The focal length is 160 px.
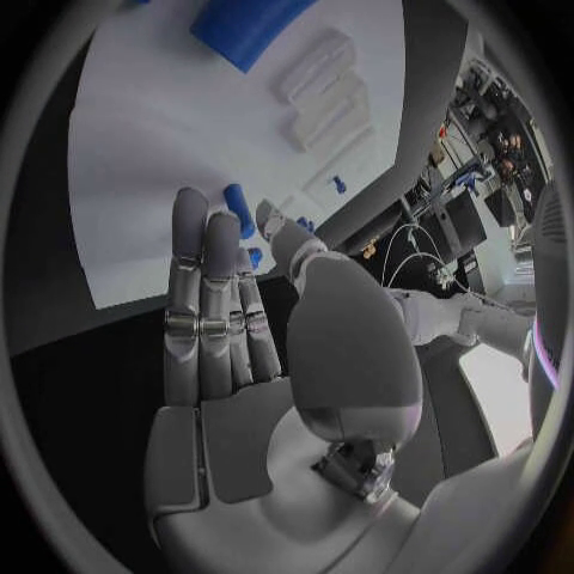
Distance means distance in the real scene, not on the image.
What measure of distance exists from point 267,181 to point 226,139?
6.7cm

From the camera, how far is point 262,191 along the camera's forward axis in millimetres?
166

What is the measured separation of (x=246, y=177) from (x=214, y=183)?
31 millimetres

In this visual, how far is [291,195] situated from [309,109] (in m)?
0.10

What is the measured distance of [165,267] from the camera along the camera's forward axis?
171 mm

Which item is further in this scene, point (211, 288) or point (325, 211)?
point (325, 211)

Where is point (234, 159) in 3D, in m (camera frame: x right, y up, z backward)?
(-0.039, 0.084, -0.113)

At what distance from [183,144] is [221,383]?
12.4 cm

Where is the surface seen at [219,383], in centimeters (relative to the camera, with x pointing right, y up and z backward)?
(-3.7, -4.5, -8.3)

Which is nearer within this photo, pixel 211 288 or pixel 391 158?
pixel 211 288

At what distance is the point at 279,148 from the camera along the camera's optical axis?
0.412ft

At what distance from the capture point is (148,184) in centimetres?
8.2

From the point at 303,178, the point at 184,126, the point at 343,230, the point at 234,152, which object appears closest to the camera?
the point at 184,126

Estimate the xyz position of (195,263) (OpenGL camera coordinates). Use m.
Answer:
(-0.045, 0.010, -0.076)

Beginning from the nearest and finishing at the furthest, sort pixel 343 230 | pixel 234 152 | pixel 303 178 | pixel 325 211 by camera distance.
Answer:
pixel 234 152 → pixel 303 178 → pixel 325 211 → pixel 343 230

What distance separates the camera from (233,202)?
0.404ft

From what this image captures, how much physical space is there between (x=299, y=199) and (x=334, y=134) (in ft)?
0.29

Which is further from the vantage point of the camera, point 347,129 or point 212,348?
point 347,129

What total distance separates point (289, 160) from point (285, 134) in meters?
0.03

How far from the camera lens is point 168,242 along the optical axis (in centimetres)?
14.3

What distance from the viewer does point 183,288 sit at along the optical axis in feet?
0.24

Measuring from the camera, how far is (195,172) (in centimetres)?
10.2

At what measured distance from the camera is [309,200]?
0.23m
